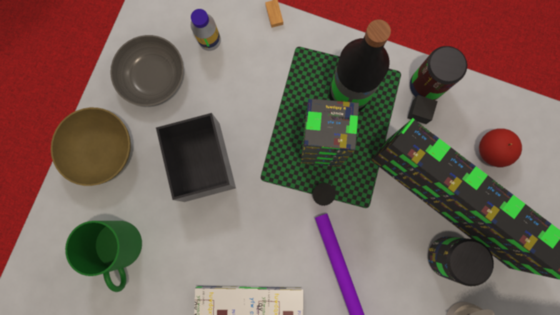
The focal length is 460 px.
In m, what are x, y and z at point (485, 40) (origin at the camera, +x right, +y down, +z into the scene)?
(0.729, -0.412, 1.625)

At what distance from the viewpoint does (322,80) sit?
0.88m

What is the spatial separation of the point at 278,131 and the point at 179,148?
0.19 metres

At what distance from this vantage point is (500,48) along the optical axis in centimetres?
162.0

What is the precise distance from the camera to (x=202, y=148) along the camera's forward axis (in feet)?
2.85

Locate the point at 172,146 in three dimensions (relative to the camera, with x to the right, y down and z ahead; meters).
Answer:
(-0.202, -0.021, 0.864)

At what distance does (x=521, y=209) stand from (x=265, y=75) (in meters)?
0.49

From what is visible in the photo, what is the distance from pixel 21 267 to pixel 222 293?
38.1 centimetres

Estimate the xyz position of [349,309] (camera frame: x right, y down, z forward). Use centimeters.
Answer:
(12.1, 26.7, 80.6)

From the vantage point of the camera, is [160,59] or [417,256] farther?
[160,59]

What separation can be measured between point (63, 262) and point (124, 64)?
1.270 ft

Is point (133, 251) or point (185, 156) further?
point (185, 156)

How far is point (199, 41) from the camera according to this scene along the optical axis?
0.86m

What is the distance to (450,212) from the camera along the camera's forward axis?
30.60 inches

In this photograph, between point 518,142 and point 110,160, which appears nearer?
point 518,142

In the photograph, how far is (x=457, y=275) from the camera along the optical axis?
721 millimetres

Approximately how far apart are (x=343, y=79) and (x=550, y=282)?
531 millimetres

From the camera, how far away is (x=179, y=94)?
886 millimetres

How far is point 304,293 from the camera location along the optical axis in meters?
0.83

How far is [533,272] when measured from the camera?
2.411 ft

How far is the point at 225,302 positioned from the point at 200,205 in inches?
7.07
